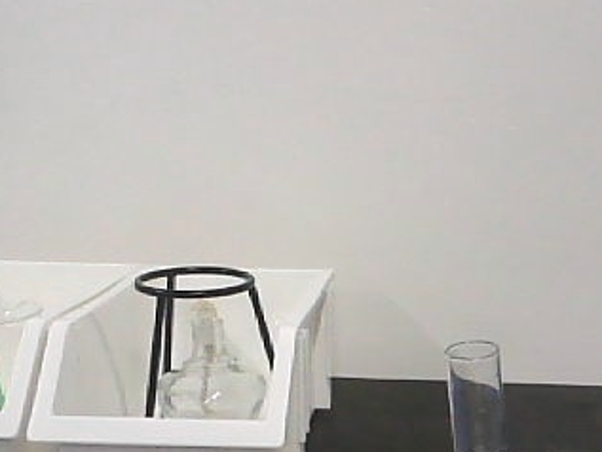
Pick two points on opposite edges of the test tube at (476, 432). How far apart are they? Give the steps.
Actual size ≈ 1.9 cm
Edges: (453, 434), (504, 430)
Size in the image = √((504 - 453)² + (434 - 430)²) = 51 px
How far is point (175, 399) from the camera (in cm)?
62.8
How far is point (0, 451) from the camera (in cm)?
58.6
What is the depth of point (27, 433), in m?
0.57
